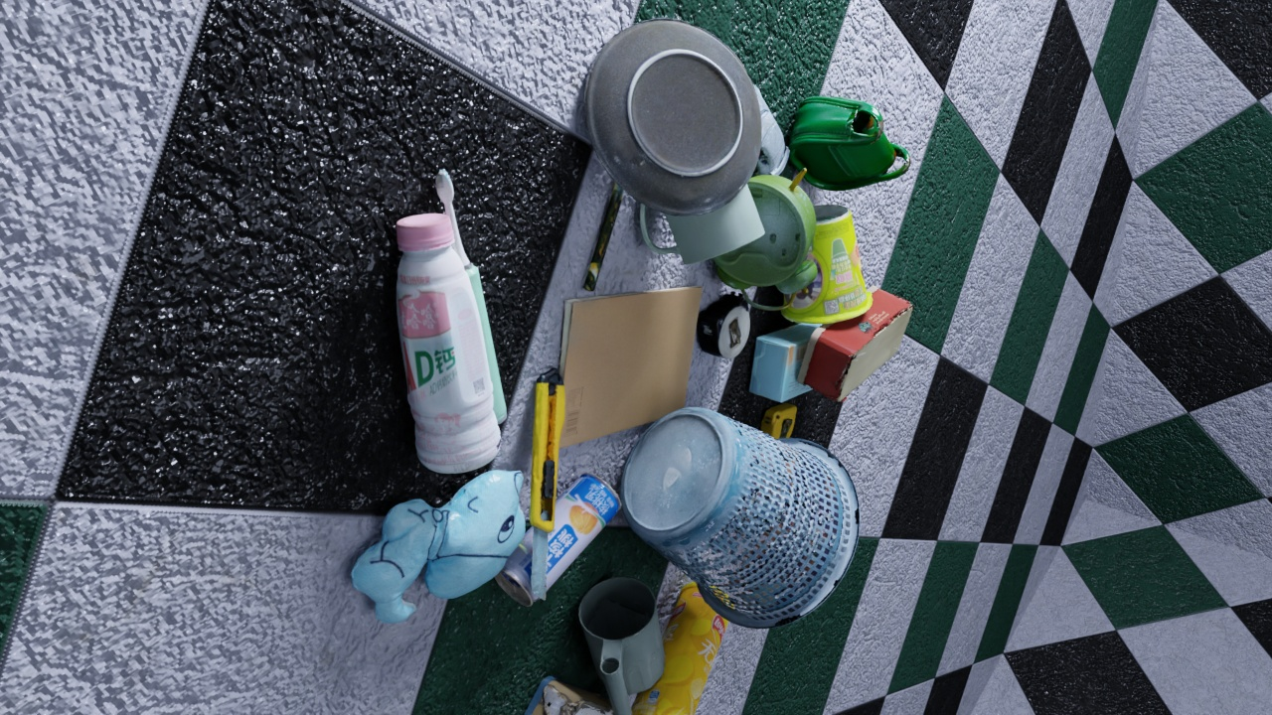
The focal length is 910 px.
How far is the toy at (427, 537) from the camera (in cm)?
77.7
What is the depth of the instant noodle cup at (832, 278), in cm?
111.1
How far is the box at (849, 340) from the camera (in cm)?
114.4
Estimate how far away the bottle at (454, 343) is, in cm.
70.1
